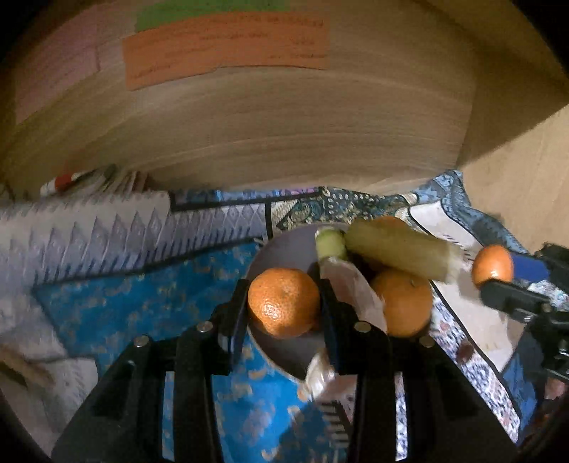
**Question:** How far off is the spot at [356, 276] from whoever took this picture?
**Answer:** ~0.154 m

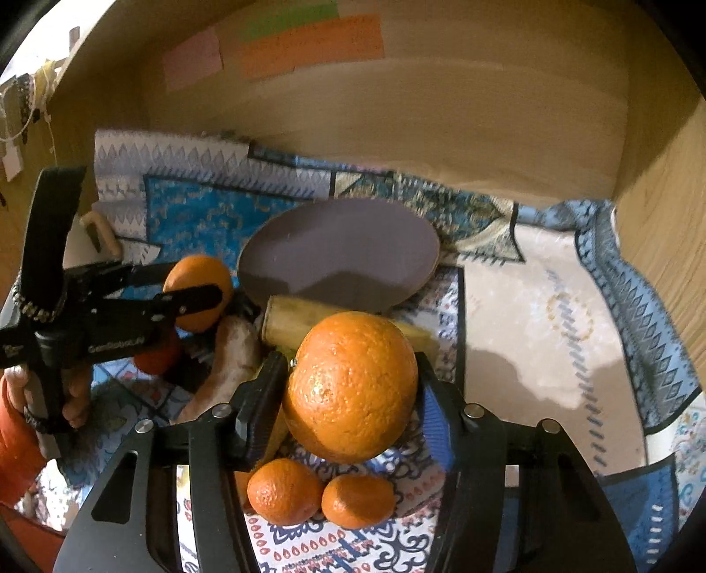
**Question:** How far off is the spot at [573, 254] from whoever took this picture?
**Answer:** ~0.250 m

